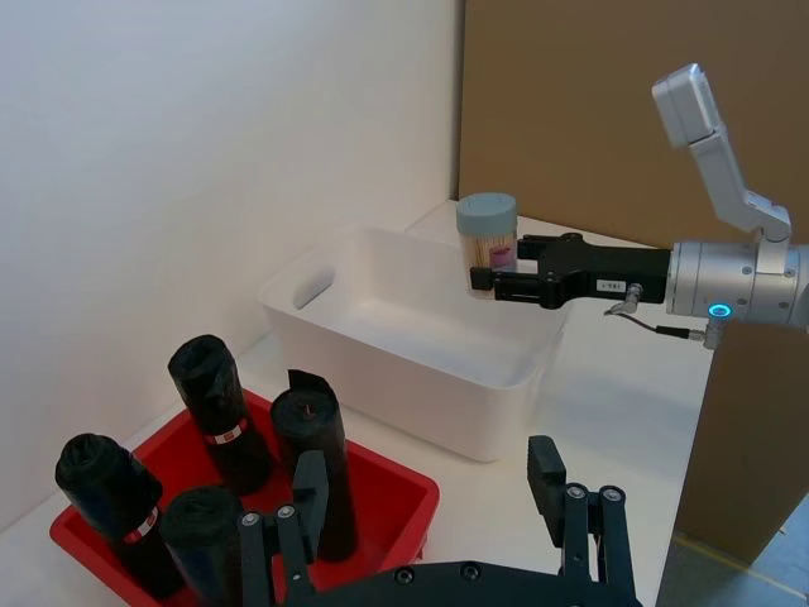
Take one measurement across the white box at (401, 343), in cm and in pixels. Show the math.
Physical size: about 21.9 cm
Edge pixels: (370, 415), (445, 244)
Size in pixels = sqrt((445 - 370)^2 + (415 - 244)^2) = 187 px
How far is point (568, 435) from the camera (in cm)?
50.1
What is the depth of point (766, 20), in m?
0.600
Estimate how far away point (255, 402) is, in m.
0.457
